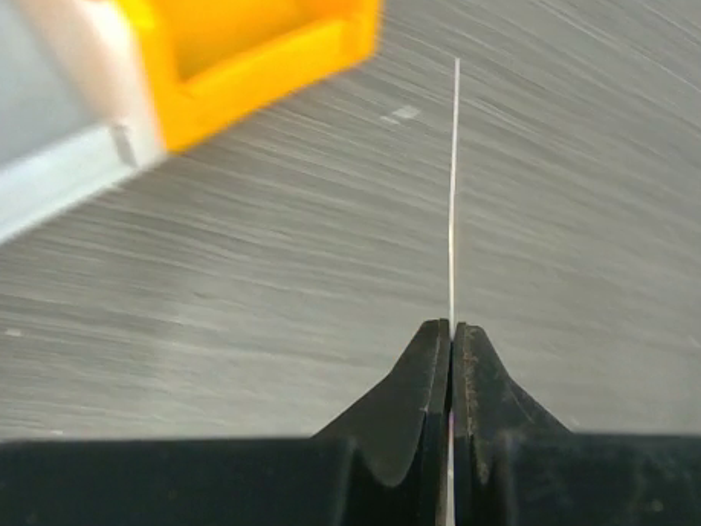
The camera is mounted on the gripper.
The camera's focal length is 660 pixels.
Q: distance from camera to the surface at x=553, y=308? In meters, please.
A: 0.434 metres
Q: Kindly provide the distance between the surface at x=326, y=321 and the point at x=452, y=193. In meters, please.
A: 0.114 metres
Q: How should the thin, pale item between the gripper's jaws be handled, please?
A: Gently, keeping it from bending.
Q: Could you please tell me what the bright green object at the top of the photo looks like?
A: It's actually yellow-orange, with a recessed middle.
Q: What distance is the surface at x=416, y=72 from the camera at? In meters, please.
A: 0.395 metres
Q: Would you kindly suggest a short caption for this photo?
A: Gripper jaws above a streaky grey surface
